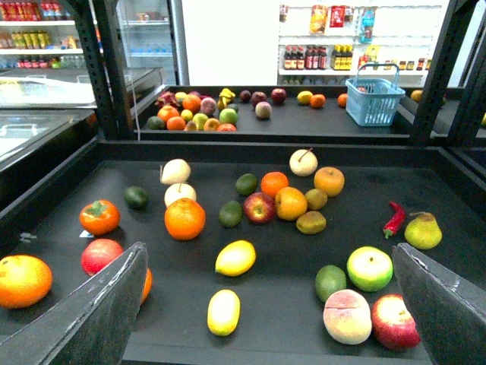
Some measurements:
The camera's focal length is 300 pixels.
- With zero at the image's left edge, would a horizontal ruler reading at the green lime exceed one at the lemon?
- yes
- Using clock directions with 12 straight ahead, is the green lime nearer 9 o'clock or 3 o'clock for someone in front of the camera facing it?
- 9 o'clock
